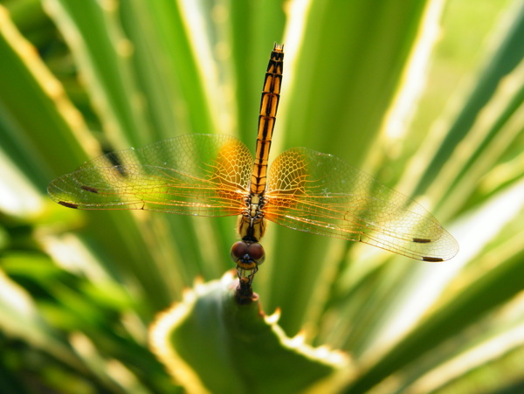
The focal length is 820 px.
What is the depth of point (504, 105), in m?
0.138
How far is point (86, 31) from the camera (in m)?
0.140
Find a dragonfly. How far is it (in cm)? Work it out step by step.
Position in the image: (257, 190)
Edge pixels: (54, 180), (456, 243)
Size in the image = sqrt((456 - 54)**2 + (243 - 180)**2) = 407 px
True size ~ 6.0 cm
Depth = focal length * true size / size in the image = 820 * 6.0 / 407 = 12.1 cm
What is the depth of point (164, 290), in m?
0.154
